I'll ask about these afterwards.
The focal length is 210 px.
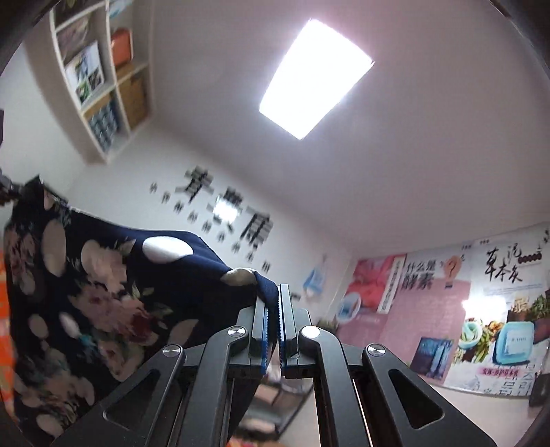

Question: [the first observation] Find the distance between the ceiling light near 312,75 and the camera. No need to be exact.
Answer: 2 ft

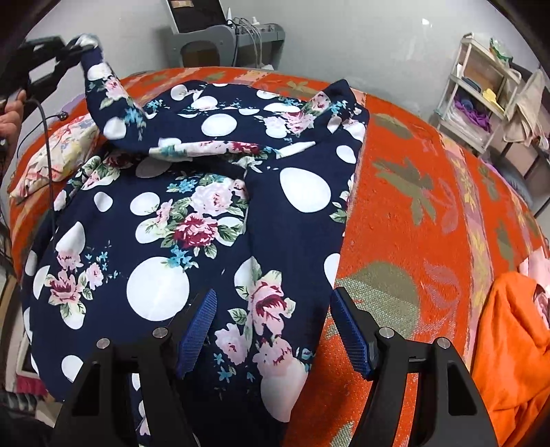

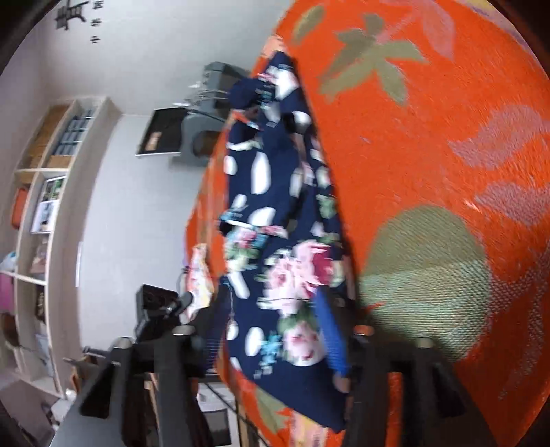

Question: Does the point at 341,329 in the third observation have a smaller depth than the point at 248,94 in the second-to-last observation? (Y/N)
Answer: Y

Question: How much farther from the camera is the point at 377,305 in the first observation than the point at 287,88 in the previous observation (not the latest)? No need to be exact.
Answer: 3 ft

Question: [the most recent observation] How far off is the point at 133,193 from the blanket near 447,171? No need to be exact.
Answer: 5 ft

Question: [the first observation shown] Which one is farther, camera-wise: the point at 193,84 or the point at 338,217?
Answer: The point at 338,217

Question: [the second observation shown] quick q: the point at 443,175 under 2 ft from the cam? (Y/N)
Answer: Y

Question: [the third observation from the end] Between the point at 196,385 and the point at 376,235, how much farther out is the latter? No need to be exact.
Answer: 4 ft

